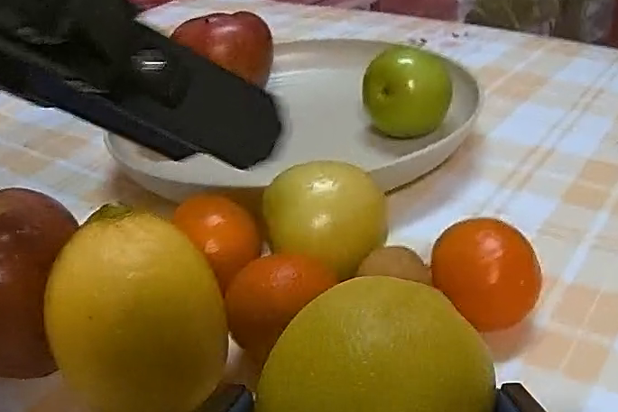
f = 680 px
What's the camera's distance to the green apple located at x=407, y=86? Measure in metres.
0.319 metres
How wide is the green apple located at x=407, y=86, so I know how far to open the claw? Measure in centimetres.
4.5 centimetres
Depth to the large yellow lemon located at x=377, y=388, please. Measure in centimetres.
12.1 centimetres
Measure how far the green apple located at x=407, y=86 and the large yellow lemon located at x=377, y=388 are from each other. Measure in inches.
8.8 inches
